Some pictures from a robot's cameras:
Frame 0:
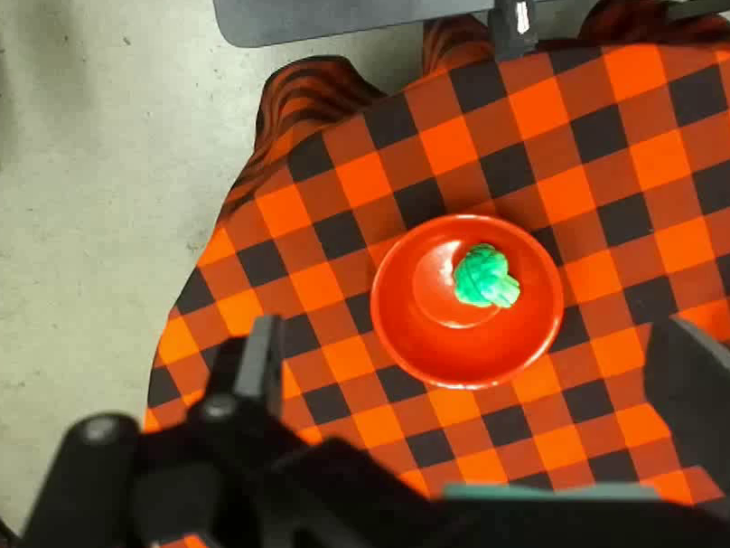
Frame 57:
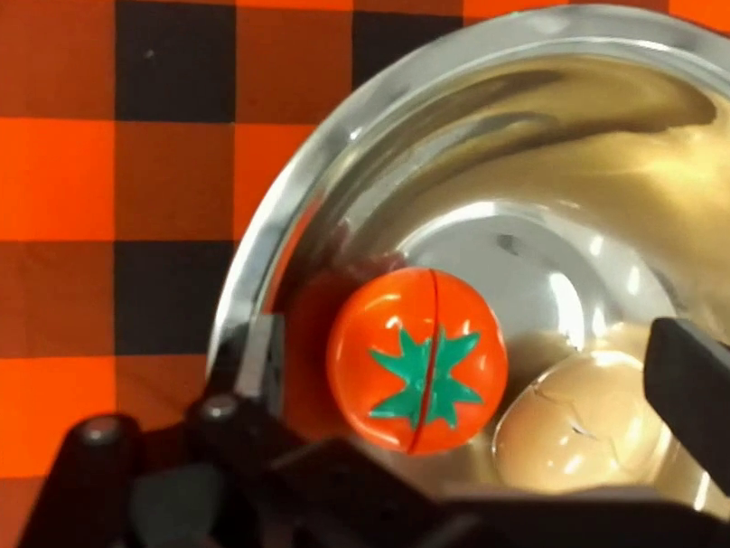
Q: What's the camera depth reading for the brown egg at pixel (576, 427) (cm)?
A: Estimated at 21.8 centimeters.
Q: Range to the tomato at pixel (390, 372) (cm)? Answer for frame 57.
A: It's roughly 20.3 centimeters from the lens.
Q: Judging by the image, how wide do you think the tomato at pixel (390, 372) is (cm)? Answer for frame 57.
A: Around 5.6 centimeters across.
